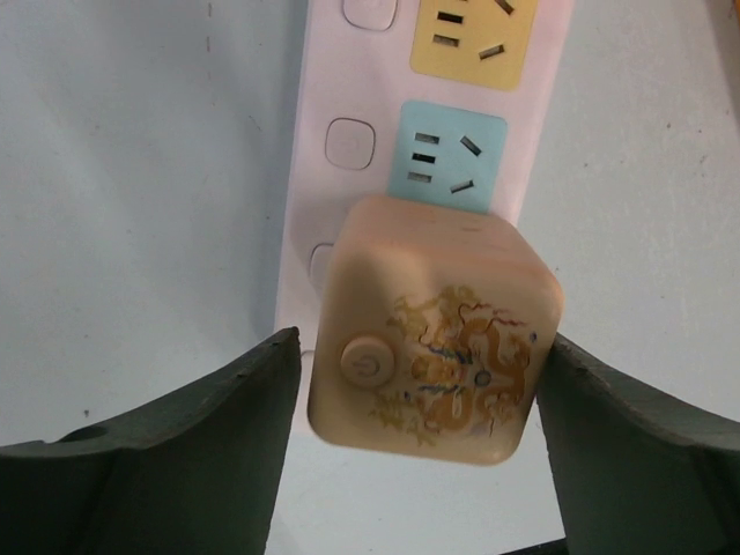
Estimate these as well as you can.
From the camera's point of view, is the point at (197, 138) or the light blue socket located at (448, 156) farther away? Answer in a sentence.
The point at (197, 138) is further.
Camera-to-point at (472, 82) range? No need to be exact. Tell me briefly.
15cm, roughly.
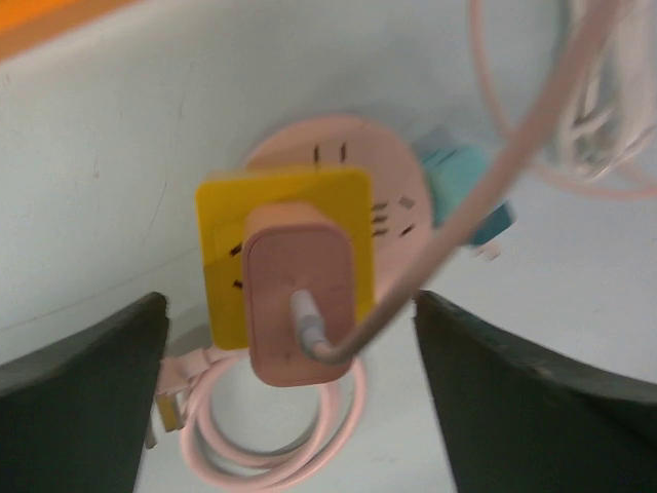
From the camera's point of view, is the teal plug located at (468, 180) or the yellow cube socket located at (285, 196) farther away? Answer in a sentence.
The teal plug is further.
Camera-to-point at (612, 249) range? No need to be exact. Tell me briefly.
29cm, roughly.
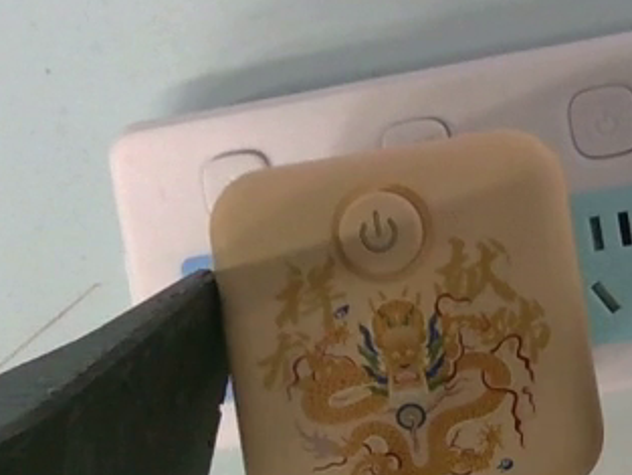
Camera-to-point at (291, 465) range? No need to be exact. Tell me briefly.
13cm, roughly.
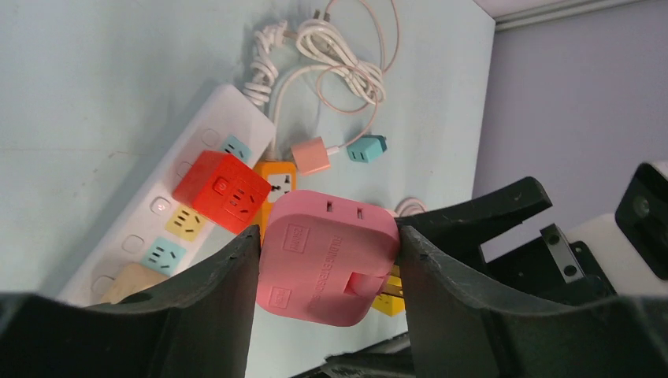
Camera-to-white power strip located at (220, 126) range? No need to be exact. Tell me briefly.
36cm, roughly.
